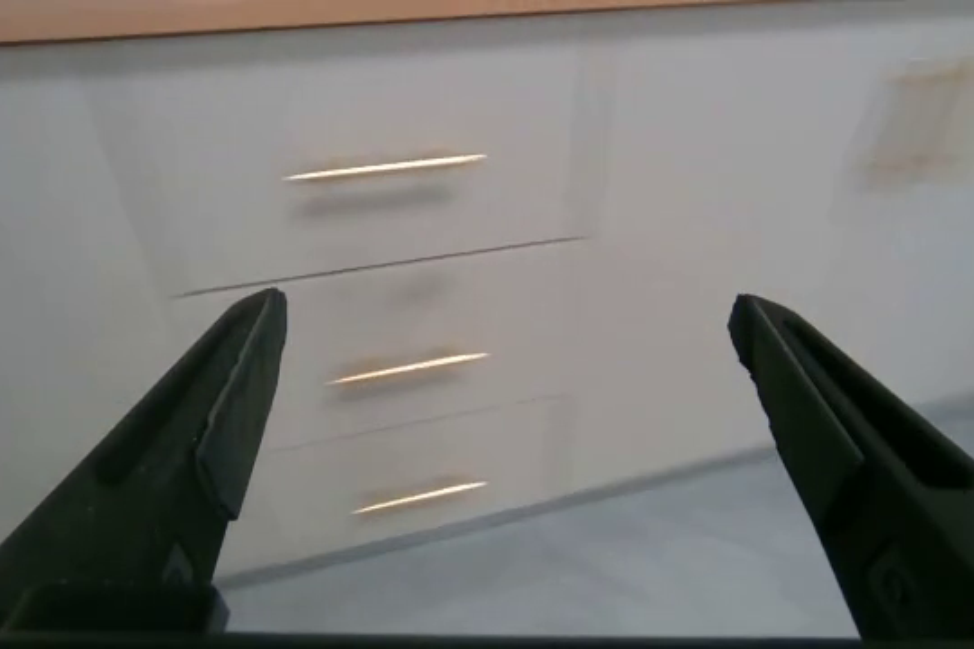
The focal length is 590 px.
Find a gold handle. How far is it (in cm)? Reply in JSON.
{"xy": [442, 161], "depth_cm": 53.4}
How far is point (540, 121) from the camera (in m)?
0.542
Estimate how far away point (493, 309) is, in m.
0.665
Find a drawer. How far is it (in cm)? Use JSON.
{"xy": [233, 110], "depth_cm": 46.1}
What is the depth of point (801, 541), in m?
0.913
